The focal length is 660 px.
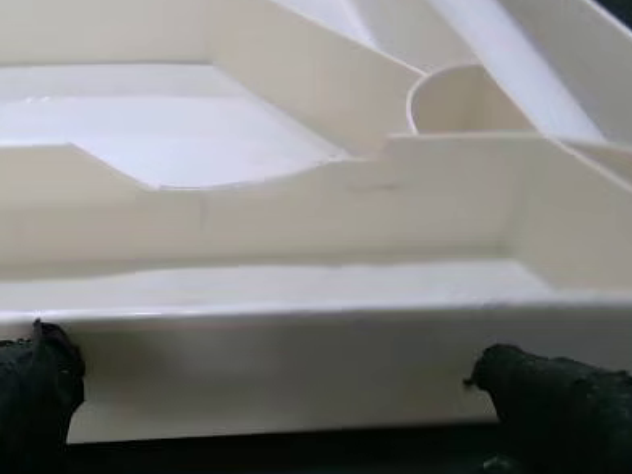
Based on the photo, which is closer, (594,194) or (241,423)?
(241,423)

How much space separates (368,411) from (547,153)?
7.4 cm

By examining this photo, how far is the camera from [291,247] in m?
0.153

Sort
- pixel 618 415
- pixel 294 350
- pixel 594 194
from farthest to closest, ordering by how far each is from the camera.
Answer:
pixel 594 194
pixel 294 350
pixel 618 415

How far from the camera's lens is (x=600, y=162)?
0.516 feet

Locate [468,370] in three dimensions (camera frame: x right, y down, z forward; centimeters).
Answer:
(2.4, 2.1, 10.5)

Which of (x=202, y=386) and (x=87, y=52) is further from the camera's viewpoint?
(x=87, y=52)

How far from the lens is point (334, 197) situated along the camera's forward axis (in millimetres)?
150

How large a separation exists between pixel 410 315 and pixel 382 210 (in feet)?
0.179

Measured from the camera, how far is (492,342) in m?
0.104

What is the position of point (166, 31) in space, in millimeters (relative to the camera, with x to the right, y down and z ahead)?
(-51, -70, 229)

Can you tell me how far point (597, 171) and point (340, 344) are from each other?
0.082 meters

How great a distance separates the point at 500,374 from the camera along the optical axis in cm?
9.6

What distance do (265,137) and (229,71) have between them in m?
0.042

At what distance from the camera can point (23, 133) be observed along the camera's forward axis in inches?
7.80

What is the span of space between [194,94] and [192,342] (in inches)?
5.69

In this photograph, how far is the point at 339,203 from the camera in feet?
0.493

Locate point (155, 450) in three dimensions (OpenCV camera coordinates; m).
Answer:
(-0.028, 0.037, 0.111)

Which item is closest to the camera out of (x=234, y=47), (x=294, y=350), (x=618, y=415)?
(x=618, y=415)

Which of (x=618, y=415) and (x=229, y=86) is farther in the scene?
(x=229, y=86)

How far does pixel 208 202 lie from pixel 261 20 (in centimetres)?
9.4

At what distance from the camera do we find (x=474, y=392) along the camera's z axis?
0.107 meters

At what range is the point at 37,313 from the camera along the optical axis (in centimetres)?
9.2
